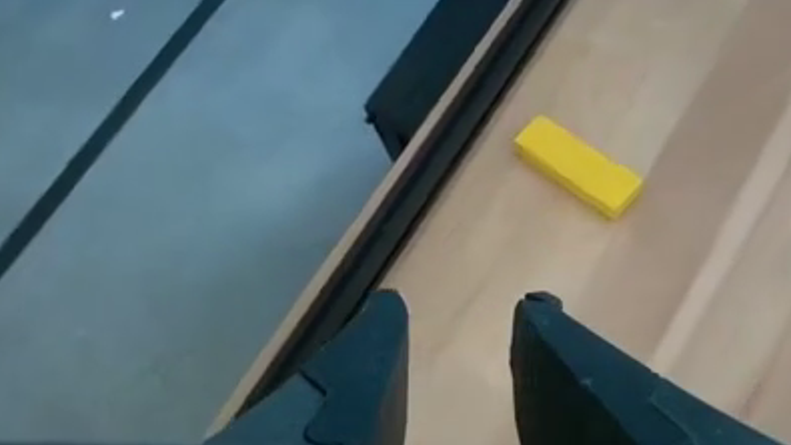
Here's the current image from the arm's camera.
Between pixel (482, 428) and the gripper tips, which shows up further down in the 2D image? Pixel (482, 428) is further down in the 2D image.
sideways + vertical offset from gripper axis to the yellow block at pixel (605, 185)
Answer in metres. Shift 0.102 metres to the right and 0.053 metres down.
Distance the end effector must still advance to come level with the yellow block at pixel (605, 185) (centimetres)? 24.4 centimetres along the approach axis.
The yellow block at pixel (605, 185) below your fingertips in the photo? No.
